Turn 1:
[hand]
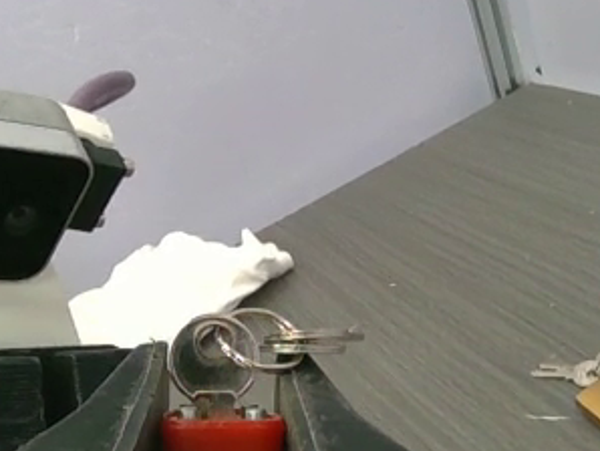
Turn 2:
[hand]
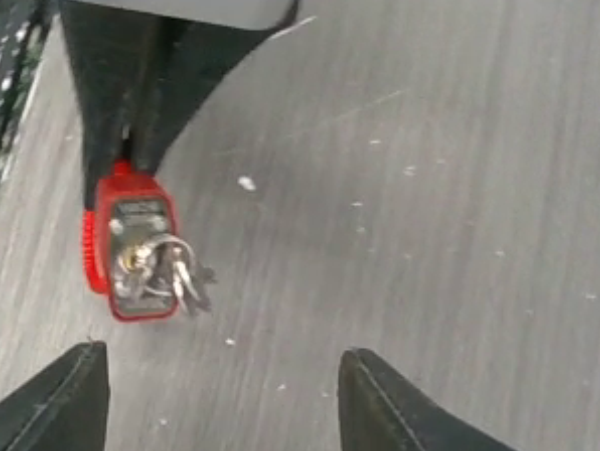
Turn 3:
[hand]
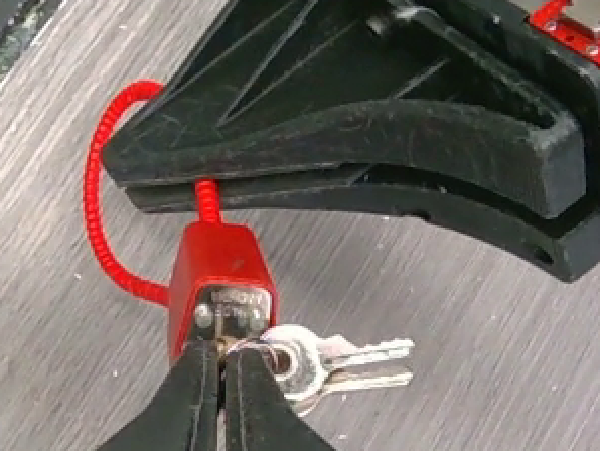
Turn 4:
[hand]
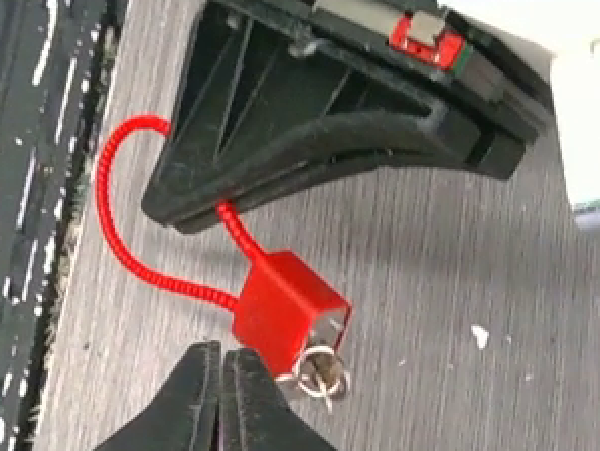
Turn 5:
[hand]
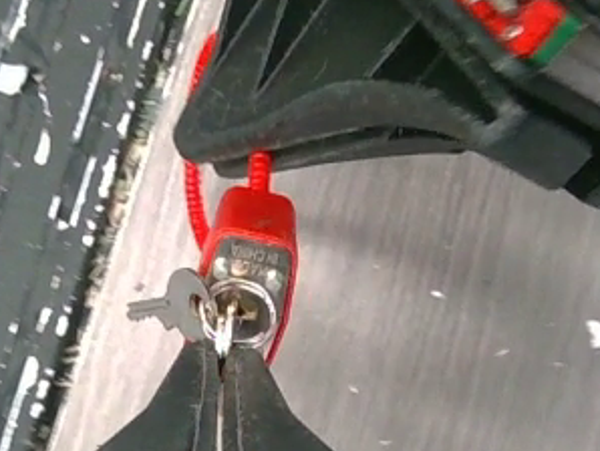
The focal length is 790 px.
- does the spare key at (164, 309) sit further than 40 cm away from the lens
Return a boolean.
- False
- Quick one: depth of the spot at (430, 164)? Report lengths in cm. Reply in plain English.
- The spot at (430, 164) sits 32.3 cm from the camera.
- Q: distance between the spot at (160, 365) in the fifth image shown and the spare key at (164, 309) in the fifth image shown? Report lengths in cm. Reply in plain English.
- A straight line from the spot at (160, 365) in the fifth image shown to the spare key at (164, 309) in the fifth image shown would be 15.8 cm long.
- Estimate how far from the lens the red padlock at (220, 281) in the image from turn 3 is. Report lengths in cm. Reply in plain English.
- Seen from the camera, the red padlock at (220, 281) in the image from turn 3 lies at a depth of 15.2 cm.
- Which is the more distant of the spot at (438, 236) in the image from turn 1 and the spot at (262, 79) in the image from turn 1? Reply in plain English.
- Seen from the camera, of the spot at (438, 236) in the image from turn 1 and the spot at (262, 79) in the image from turn 1 the further one is the spot at (262, 79) in the image from turn 1.
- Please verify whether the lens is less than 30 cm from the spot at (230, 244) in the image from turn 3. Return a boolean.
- True
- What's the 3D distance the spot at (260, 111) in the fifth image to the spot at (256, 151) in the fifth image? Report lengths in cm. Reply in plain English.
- As the crow flies, the spot at (260, 111) in the fifth image to the spot at (256, 151) in the fifth image is 1.4 cm.
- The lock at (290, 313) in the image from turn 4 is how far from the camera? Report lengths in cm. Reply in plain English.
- The distance from the camera to the lock at (290, 313) in the image from turn 4 is 23.1 cm.
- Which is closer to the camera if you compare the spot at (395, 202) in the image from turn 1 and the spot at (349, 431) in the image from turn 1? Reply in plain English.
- Between the spot at (395, 202) in the image from turn 1 and the spot at (349, 431) in the image from turn 1, the one more in the foreground is the spot at (349, 431) in the image from turn 1.
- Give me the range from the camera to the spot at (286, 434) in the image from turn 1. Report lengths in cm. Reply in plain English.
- As far as I can tell, the spot at (286, 434) in the image from turn 1 is 11.5 cm from the camera.
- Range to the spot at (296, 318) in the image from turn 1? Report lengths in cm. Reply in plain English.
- The spot at (296, 318) in the image from turn 1 appears at a camera distance of 66.9 cm.
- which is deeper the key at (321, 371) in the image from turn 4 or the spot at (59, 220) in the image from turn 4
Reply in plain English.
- Between the key at (321, 371) in the image from turn 4 and the spot at (59, 220) in the image from turn 4, the object deeper in the scene is the spot at (59, 220) in the image from turn 4.
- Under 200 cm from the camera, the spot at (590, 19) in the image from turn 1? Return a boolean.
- True
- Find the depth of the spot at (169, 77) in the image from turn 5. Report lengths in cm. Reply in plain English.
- From where the picture was taken, the spot at (169, 77) in the image from turn 5 is about 32.7 cm away.
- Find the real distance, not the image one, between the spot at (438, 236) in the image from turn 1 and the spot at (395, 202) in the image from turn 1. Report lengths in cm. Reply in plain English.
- The vector from the spot at (438, 236) in the image from turn 1 to the spot at (395, 202) in the image from turn 1 has a length of 9.8 cm.
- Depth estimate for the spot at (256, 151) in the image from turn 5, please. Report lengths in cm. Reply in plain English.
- The distance between the lens and the spot at (256, 151) in the image from turn 5 is 20.3 cm.
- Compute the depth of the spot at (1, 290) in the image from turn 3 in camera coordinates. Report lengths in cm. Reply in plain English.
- From the lens, the spot at (1, 290) in the image from turn 3 is about 31.0 cm away.
